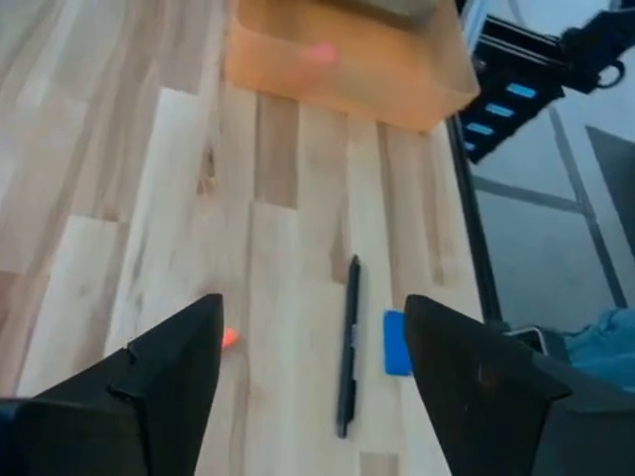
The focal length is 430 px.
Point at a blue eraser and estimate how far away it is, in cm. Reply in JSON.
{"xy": [396, 355], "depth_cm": 34.6}
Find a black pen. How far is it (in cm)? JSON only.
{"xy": [347, 403], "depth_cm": 31.3}
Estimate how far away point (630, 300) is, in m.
1.771
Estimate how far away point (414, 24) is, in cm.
55.0
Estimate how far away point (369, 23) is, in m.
0.531
